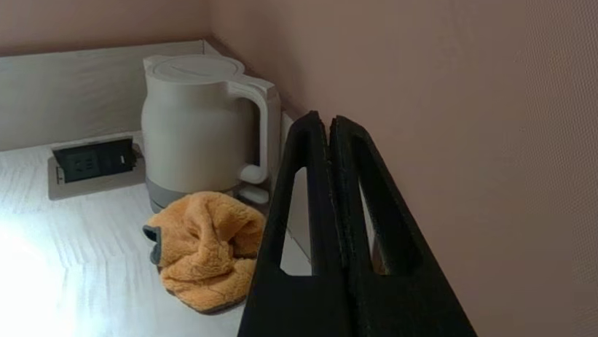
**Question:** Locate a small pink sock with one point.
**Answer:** Small pink sock not visible.

